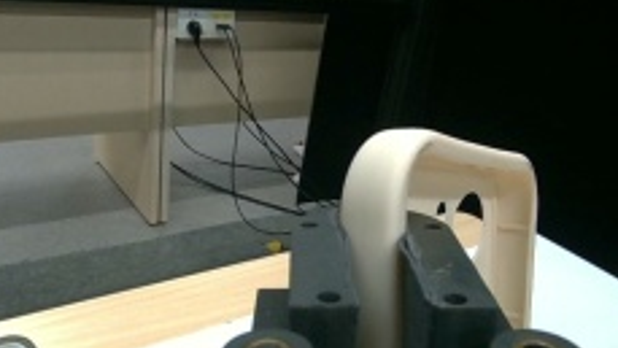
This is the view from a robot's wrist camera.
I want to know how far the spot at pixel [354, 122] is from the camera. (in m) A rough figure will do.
Roughly 1.61 metres.
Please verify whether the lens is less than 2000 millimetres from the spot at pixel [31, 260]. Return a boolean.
true
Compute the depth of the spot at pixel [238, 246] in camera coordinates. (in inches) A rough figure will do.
The spot at pixel [238, 246] sits about 72 inches away.
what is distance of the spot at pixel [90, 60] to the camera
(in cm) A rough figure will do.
Around 156 centimetres.
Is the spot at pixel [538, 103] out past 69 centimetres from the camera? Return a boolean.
true
